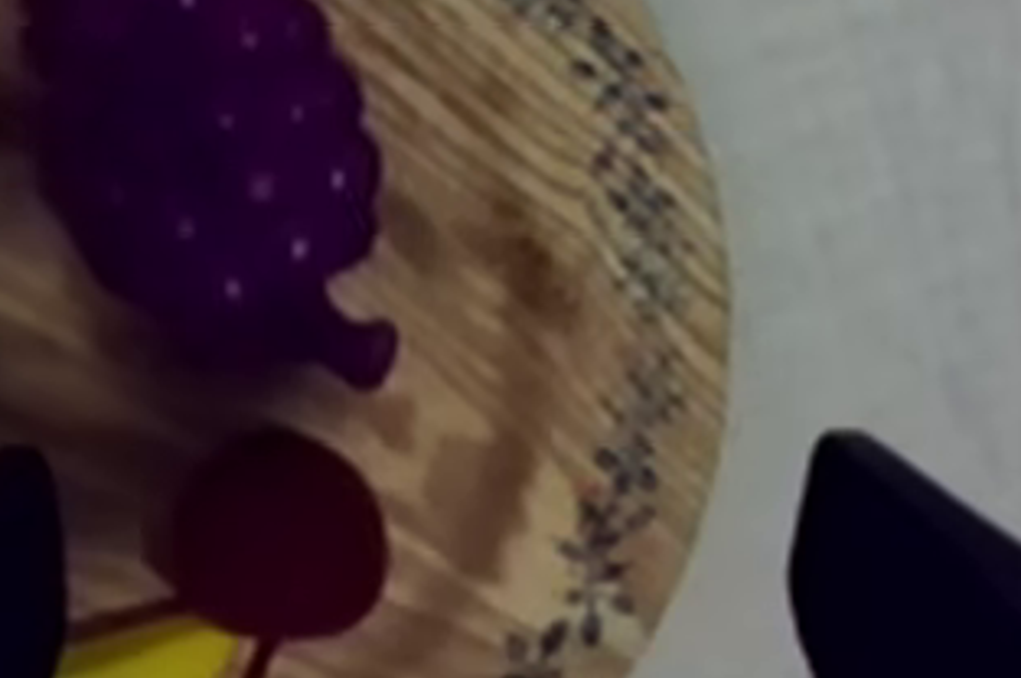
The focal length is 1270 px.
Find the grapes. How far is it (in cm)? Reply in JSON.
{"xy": [200, 99], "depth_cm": 25.7}
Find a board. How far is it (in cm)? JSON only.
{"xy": [585, 278], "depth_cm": 32.4}
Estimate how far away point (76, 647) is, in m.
0.278
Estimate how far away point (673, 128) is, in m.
0.325
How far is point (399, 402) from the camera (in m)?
0.318
